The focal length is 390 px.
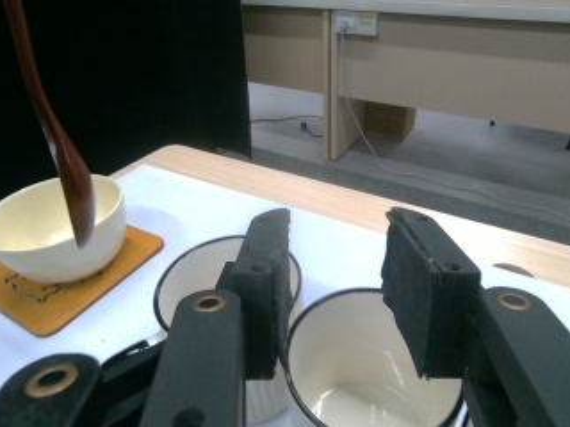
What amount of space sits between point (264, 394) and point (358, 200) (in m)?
0.317

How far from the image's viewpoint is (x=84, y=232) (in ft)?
0.757

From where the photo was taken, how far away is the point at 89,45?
119.8cm

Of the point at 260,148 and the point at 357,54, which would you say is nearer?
the point at 357,54

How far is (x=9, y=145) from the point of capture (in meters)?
1.073

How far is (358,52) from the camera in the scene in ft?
5.142

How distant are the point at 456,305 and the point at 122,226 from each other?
0.357 m

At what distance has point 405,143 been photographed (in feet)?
6.727

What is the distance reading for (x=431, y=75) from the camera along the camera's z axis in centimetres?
145.6

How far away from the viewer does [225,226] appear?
437 millimetres

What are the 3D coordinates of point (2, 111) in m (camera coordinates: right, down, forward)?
(-0.730, -0.266, 1.033)

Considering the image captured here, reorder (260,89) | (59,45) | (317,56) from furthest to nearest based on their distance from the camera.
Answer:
(260,89), (317,56), (59,45)

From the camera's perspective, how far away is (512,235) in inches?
16.56

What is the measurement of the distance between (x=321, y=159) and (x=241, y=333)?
6.299 feet

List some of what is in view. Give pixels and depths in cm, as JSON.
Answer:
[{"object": "cream enamel mug", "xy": [373, 374], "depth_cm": 25.1}]

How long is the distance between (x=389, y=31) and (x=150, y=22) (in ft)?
2.849

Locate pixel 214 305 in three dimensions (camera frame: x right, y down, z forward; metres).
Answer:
(-0.012, 0.016, 0.070)

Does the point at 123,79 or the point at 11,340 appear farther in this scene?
the point at 123,79
